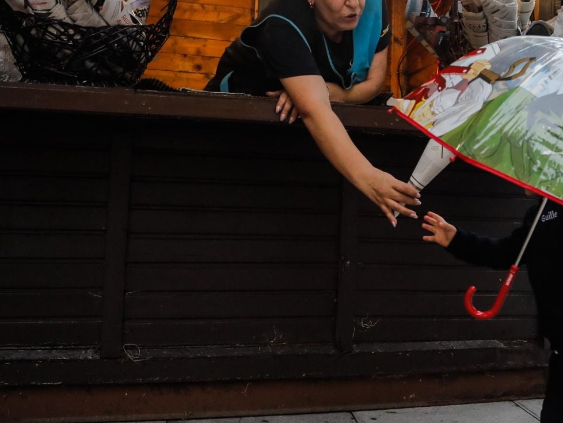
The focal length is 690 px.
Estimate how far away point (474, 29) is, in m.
3.143
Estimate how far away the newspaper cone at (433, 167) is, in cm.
211.3
